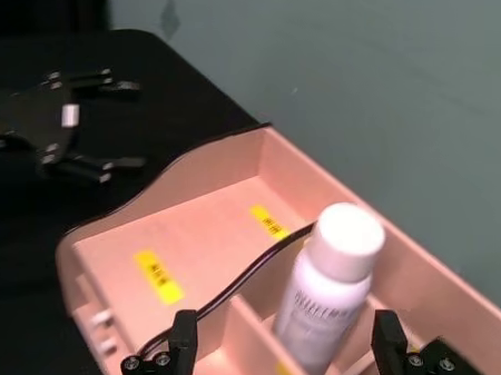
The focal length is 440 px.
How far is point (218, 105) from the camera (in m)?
0.67
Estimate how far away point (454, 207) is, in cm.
44.5
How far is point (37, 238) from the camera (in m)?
0.42
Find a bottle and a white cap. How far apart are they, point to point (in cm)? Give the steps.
Bottle: at (331, 278), depth: about 22.2 cm
White cap: at (346, 242), depth: about 21.1 cm
Offset in the image plane: about 2.1 cm
Depth offset = 22.2 - 21.1 = 1.1 cm
Distance = sqrt(offset in the image plane^2 + depth offset^2) = sqrt(2.1^2 + 1.1^2) = 2.4 cm
